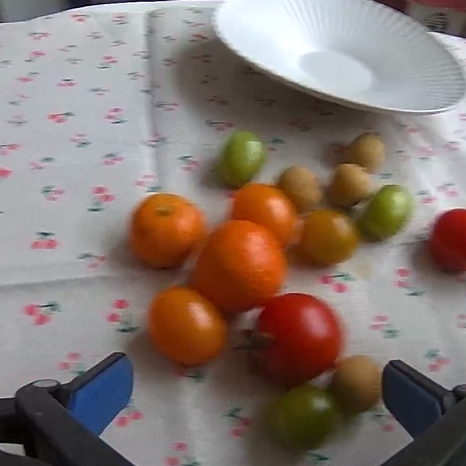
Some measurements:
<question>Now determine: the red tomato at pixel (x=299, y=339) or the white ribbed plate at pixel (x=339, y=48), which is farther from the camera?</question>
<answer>The white ribbed plate is the farther one.</answer>
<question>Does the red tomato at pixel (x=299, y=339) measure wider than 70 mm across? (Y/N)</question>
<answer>N</answer>
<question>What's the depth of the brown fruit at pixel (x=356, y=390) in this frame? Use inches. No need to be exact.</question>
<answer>7 in or so.</answer>
